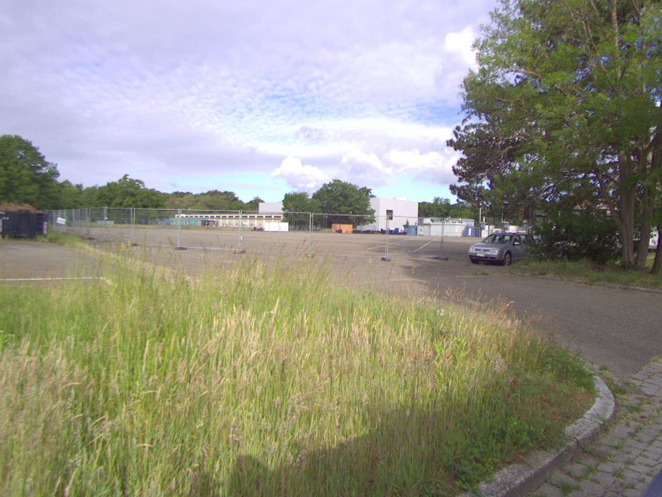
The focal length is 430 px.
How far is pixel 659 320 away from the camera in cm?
768

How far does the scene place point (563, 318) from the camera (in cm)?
762

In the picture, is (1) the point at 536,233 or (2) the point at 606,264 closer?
(2) the point at 606,264

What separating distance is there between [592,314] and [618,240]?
11674mm

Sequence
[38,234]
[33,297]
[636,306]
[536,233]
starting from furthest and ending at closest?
[38,234], [536,233], [636,306], [33,297]

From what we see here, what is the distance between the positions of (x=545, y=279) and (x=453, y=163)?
13.9 metres

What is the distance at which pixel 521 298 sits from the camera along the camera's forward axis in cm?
951

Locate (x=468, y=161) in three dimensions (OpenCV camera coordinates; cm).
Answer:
(739, -451, 2313)

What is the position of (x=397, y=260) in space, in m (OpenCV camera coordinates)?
(2.92, 0.50, 19.08)

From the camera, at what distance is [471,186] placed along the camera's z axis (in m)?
23.3

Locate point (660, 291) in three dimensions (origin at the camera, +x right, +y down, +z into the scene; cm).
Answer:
(921, 115, 1204)

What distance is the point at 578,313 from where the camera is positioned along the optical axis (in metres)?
8.08

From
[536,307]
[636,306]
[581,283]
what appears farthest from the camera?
[581,283]

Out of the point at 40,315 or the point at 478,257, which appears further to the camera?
the point at 478,257

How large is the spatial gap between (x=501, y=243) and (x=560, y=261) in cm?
397

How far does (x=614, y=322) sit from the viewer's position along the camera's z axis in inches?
292

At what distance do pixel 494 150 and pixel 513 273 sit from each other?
378 inches

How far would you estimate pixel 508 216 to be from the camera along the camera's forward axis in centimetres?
2341

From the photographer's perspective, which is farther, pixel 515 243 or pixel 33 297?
pixel 515 243

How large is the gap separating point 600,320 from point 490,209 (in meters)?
17.1

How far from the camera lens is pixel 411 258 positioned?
20515mm

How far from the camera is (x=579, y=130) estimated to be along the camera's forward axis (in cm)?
1353

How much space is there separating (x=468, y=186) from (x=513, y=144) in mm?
3122
